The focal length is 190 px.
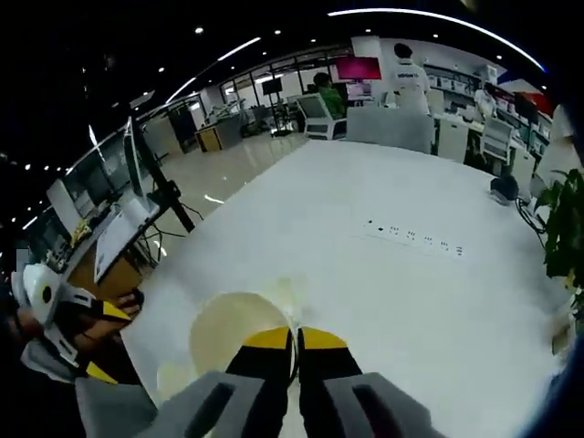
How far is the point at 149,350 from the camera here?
0.886 ft

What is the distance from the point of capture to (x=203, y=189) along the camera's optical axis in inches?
104.29

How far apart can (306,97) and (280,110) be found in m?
3.22

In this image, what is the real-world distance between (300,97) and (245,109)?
3574 millimetres

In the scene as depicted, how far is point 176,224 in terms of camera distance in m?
2.12

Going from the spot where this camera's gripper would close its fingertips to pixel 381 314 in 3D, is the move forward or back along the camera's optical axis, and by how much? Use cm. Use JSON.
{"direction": "forward", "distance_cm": 14.3}

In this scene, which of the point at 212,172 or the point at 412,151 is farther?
the point at 212,172

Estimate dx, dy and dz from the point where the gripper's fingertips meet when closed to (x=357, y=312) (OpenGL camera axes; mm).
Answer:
(93, -73, -156)

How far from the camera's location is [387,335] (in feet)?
0.80

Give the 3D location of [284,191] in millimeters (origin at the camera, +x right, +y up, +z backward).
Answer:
(-30, 139, -612)

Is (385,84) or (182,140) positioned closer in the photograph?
(385,84)

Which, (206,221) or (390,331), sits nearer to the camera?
(390,331)

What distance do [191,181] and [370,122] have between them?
3.31m

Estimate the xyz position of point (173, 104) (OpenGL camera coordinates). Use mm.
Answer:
(-3694, 4004, -4061)

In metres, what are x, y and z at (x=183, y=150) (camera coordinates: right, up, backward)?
(-3.447, 2.642, -4.922)

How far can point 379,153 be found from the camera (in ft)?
2.38

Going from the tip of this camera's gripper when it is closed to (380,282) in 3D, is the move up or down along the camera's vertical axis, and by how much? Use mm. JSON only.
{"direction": "down", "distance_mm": 32}

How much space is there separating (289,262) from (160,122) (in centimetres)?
660.7

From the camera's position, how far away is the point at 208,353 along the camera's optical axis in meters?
0.10

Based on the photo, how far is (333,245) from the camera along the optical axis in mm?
403

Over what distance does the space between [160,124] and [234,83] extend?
263.4 centimetres

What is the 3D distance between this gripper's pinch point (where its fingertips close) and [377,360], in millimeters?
193

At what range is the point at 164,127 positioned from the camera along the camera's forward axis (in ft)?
14.18

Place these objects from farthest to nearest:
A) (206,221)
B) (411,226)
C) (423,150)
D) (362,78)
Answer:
(362,78) → (423,150) → (206,221) → (411,226)

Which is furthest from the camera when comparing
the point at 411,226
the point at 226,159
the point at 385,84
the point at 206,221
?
the point at 226,159

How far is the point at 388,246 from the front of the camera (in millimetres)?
367

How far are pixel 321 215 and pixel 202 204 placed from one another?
2234 millimetres
